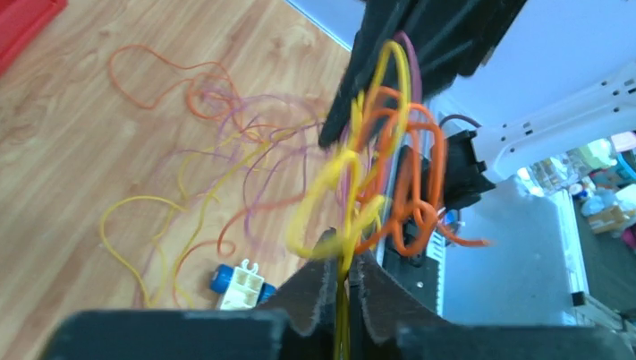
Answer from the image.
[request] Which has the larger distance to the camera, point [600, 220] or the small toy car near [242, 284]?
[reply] point [600, 220]
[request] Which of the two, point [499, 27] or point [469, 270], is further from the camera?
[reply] point [469, 270]
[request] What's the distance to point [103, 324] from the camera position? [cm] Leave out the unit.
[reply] 3
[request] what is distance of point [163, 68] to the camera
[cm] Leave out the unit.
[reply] 47
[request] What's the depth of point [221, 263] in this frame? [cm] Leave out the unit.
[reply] 40
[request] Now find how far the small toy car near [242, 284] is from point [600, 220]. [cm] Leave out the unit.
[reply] 356
